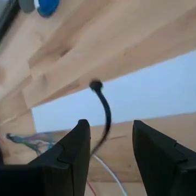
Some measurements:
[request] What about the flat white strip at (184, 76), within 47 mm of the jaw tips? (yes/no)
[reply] no
